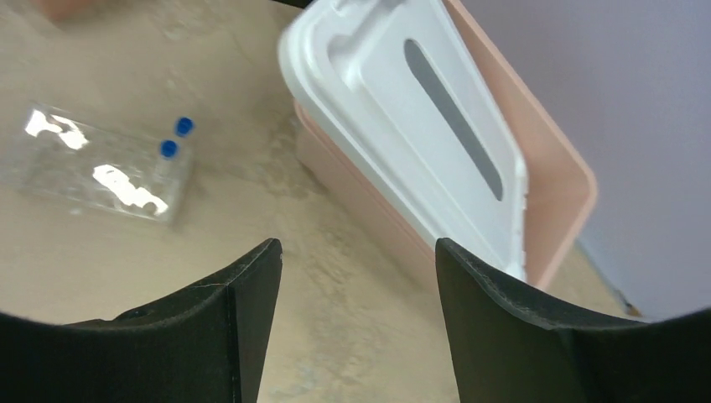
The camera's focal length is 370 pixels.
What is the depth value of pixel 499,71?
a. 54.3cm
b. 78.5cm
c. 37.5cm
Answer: c.
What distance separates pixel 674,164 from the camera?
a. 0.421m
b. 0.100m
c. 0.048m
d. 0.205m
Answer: a.
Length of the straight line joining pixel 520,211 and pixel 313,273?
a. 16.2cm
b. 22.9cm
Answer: b.
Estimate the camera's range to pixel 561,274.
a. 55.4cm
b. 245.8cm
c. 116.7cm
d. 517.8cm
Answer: a.
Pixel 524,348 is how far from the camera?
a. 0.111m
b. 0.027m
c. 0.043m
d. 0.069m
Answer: d.
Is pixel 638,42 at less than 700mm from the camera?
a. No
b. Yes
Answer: b.
